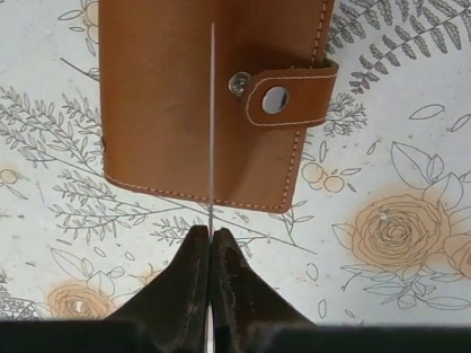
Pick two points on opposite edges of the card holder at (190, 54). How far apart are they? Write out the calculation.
Real span ≈ 7.9 cm
Endpoints: (99, 48), (335, 65)
Apparent span = √((335 − 99)² + (65 − 48)²) = 237 px
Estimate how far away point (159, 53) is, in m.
0.157
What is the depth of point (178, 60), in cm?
15.7
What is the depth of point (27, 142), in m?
0.219
